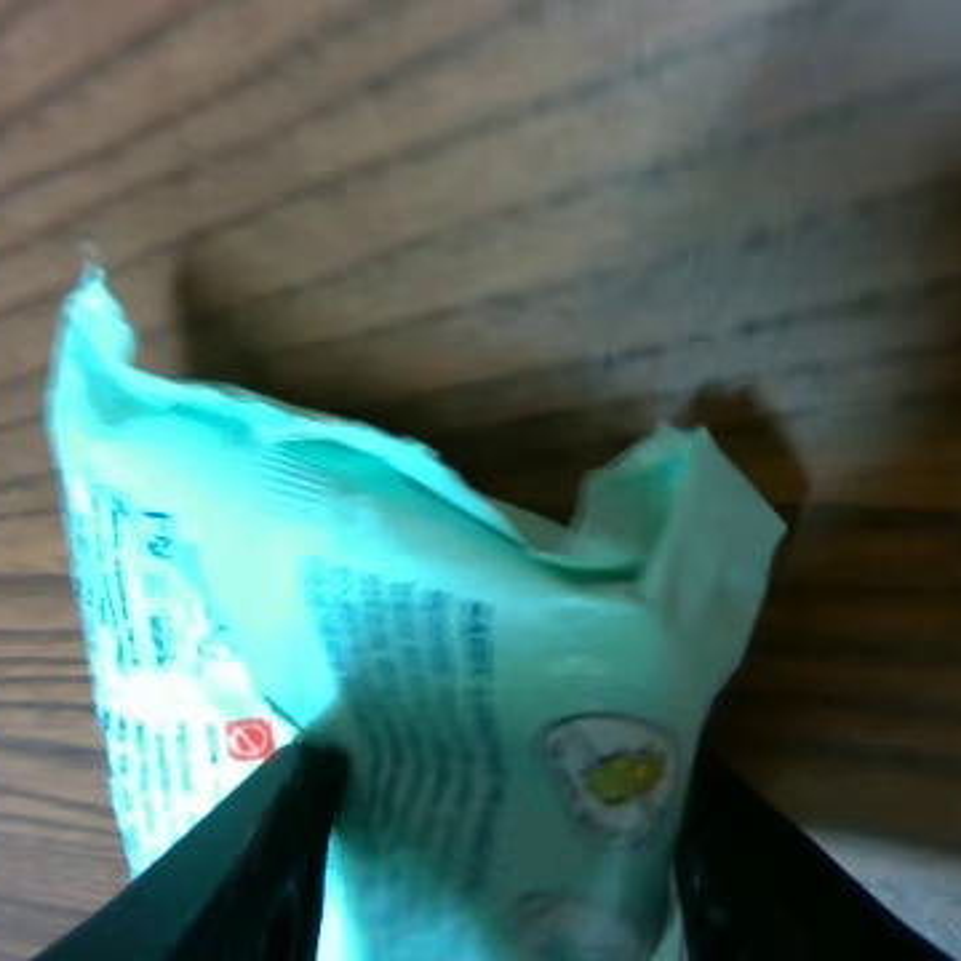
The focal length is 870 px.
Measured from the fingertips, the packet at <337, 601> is 1.2 inches away.
